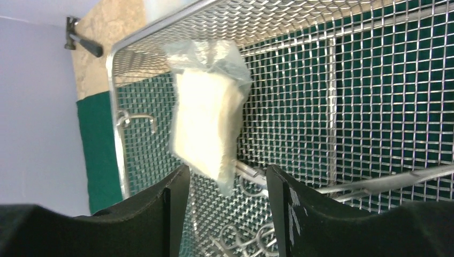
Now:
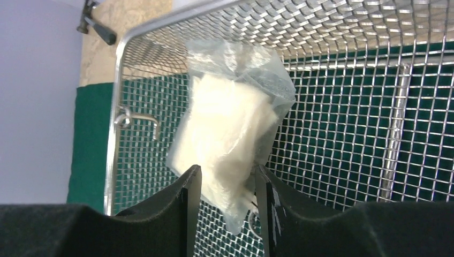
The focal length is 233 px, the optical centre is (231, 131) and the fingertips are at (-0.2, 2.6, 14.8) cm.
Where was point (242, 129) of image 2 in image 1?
[219, 111]
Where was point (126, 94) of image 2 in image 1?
[122, 99]
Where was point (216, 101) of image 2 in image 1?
[196, 91]
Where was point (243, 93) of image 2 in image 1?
[215, 81]
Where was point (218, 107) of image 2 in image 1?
[198, 96]
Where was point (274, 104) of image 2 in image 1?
[237, 86]
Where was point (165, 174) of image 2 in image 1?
[168, 161]
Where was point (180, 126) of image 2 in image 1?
[173, 118]
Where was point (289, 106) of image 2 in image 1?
[248, 85]
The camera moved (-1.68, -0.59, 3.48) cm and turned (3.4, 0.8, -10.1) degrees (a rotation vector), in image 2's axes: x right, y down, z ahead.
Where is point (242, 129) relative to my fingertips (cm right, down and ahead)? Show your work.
Match in image 1: (219, 111)
Lens distortion: small
Corrected for the turn = (219, 111) rotated by (-3.4, -0.8, 10.1) degrees = (218, 123)
Disparity in x = 218 - 242 = -24 px
Pixels from centre = 218 - 231 = -13 px
Depth = (focal length · move right - pixels from centre · move ahead) / disparity = (233 · (-1.68) - (-13) · 3.48) / (-24) = (-391.44 - (-45.24)) / (-24) = -346.2 / (-24) = 14.4 cm
Right of the camera = (x - centre x) · depth / focal length = (242 - 231) · 14.4 / 233 = 0.7 cm
Down from the camera = (y - centre y) · depth / focal length = (129 - 131) · 14.4 / 233 = -0.1 cm
From the fingertips = (right, down, depth) - fingertips = (0.7, -0.1, 14.4) - (-0.2, 2.6, 14.8) = (0.9, -2.7, -0.4) cm
Between the fingers? no
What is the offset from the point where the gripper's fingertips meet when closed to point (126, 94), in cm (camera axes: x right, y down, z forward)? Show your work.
Match in image 1: (122, 99)
Lens distortion: small
Corrected for the turn = (122, 99) rotated by (-3.4, -0.8, 10.1) degrees = (125, 94)
Disparity in x = 125 - 126 = -1 px, too small to triangulate
Estimated depth ≈ 18.5 cm
Right of the camera = (x - centre x) · depth / focal length = (126 - 231) · 18.5 / 233 = -8.3 cm
Down from the camera = (y - centre y) · depth / focal length = (94 - 131) · 18.5 / 233 = -2.9 cm
From the fingertips = (right, down, depth) - fingertips = (-8.3, -2.9, 18.5) - (-0.2, 2.6, 14.8) = (-8.1, -5.5, 3.7) cm
Between the fingers? no
